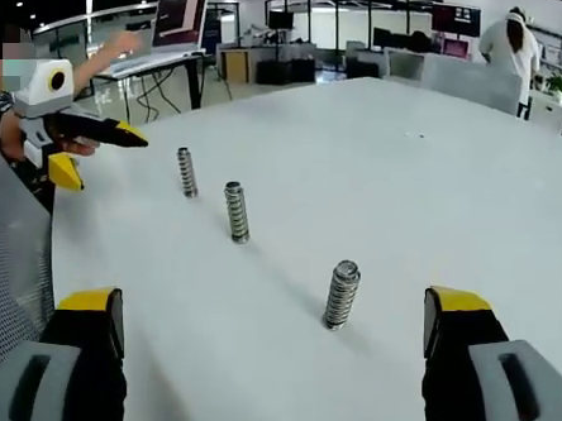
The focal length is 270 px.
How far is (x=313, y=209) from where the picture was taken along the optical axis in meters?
0.308

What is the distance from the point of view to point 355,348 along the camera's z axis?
0.515 ft

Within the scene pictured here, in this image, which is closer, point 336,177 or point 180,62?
point 336,177

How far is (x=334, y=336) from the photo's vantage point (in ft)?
0.545

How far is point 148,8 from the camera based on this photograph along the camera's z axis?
419.5 centimetres

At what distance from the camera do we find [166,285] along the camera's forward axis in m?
0.203

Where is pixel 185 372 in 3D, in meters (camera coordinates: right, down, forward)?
(-0.057, 0.104, 0.139)

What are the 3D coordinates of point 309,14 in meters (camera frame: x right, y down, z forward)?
(0.720, -4.300, 4.762)

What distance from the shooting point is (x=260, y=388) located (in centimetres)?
13.3

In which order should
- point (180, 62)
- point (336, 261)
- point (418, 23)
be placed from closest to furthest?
point (336, 261) < point (180, 62) < point (418, 23)

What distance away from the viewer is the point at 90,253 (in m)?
0.226

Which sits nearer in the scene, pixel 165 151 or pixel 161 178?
pixel 161 178

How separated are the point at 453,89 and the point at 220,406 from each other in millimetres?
1314

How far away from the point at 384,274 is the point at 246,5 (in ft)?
22.522

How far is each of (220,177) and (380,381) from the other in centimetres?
32.7

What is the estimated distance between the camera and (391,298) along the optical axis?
7.54 inches

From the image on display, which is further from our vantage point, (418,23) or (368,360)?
(418,23)

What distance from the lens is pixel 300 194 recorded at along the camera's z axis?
0.338 meters

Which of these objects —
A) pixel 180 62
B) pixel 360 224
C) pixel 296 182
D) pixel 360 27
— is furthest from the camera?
pixel 360 27

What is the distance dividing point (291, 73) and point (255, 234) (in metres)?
4.662

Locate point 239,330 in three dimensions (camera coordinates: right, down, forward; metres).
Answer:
(-0.027, 0.084, 0.171)

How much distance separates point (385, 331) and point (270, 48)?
4960 mm

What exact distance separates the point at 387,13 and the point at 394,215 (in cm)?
572.4
